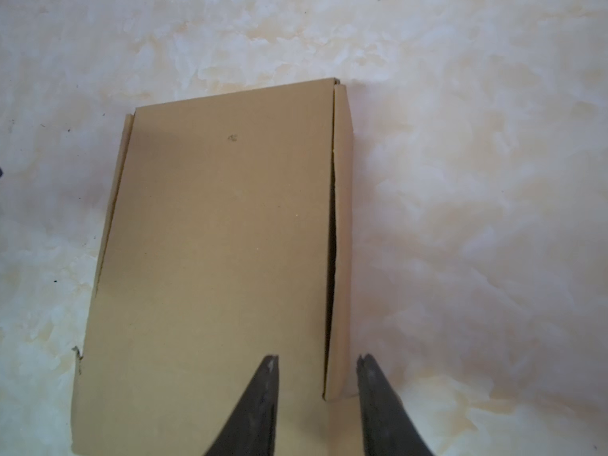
whats the distance to the cardboard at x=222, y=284 from the gripper fingers
In cm, please. Answer: 7.3
